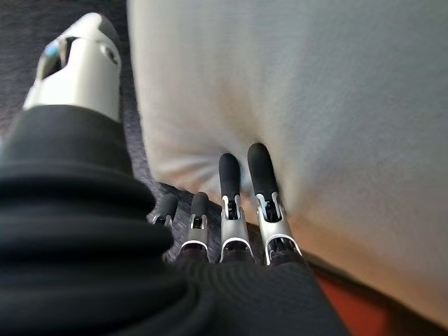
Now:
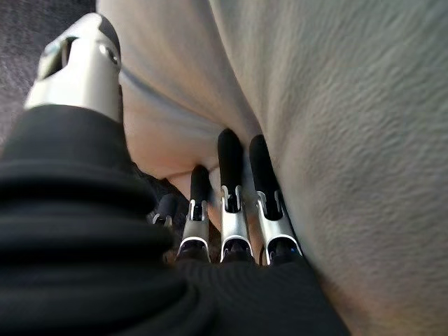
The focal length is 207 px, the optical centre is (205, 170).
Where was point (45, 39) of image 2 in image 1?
hidden
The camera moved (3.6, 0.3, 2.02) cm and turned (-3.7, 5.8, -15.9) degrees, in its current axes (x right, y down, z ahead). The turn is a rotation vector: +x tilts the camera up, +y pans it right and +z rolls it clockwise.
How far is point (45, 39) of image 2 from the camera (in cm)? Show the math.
In image 1: hidden, so can't triangulate
Depth by eye ~ 30.3 cm
